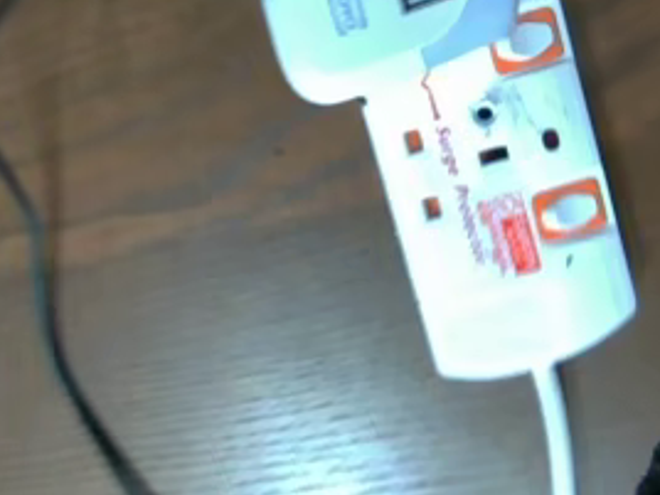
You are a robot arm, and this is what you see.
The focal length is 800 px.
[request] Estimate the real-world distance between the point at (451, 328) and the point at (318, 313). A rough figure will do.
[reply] 6 centimeters
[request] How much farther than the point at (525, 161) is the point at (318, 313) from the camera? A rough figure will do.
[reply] 5 centimeters
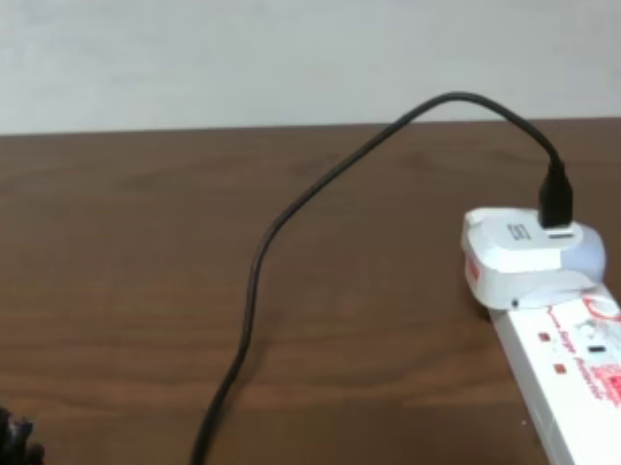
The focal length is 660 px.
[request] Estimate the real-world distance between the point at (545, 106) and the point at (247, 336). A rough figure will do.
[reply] 40 centimeters
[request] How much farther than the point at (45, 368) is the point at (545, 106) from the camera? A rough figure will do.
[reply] 26 centimeters
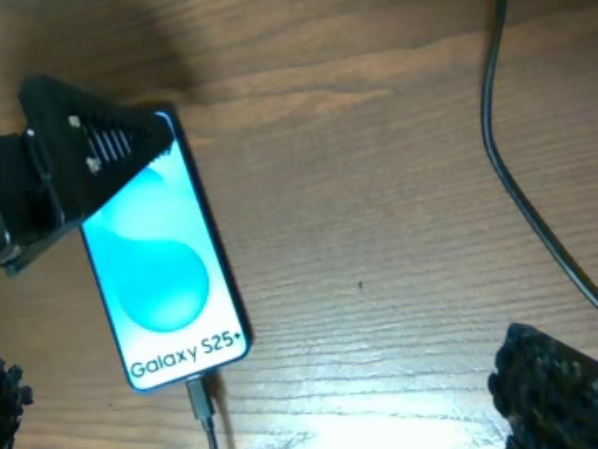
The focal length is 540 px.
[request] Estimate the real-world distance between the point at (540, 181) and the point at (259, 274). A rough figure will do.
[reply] 16 centimeters
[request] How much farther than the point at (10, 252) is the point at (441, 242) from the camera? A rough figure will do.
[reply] 7 centimeters
